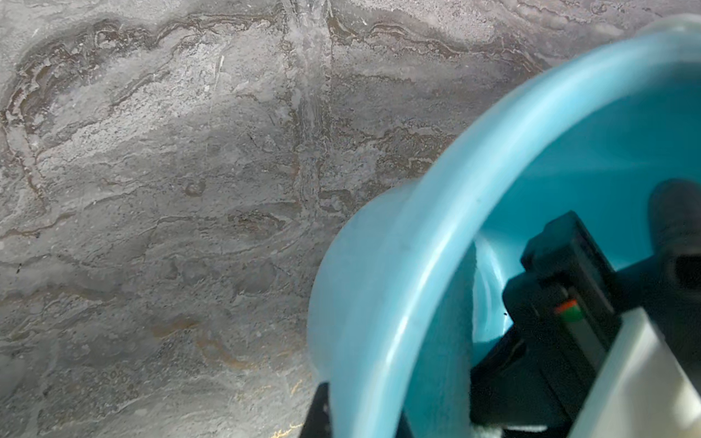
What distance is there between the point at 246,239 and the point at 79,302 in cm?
10.4

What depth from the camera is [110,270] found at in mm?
239

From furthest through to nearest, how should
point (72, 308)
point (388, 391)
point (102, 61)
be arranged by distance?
point (102, 61), point (72, 308), point (388, 391)

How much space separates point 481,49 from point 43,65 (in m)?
0.331

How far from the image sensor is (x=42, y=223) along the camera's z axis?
9.36 inches

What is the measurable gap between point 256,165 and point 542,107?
0.220 m

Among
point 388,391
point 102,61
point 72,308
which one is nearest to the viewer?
point 388,391

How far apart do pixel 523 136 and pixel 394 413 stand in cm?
5.6

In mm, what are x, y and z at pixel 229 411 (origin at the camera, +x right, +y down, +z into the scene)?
(-74, 109, 234)

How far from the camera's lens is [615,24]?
0.346 meters

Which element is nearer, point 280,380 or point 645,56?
point 645,56

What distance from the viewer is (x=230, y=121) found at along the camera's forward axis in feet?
0.879

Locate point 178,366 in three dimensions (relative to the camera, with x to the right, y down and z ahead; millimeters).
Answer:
(-105, 84, 235)

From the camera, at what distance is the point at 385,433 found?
2.75 inches

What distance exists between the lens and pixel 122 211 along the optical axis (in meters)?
0.246

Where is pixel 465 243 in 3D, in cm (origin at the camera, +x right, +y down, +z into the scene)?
(2.2, 0.4, 7.1)

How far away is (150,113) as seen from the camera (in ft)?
0.849

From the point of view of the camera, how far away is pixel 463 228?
7.0cm

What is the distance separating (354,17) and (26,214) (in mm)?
264

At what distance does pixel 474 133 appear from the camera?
0.077 metres

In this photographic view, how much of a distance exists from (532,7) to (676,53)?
30.3 centimetres

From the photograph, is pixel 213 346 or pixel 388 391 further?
pixel 213 346

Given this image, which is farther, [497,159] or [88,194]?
[88,194]
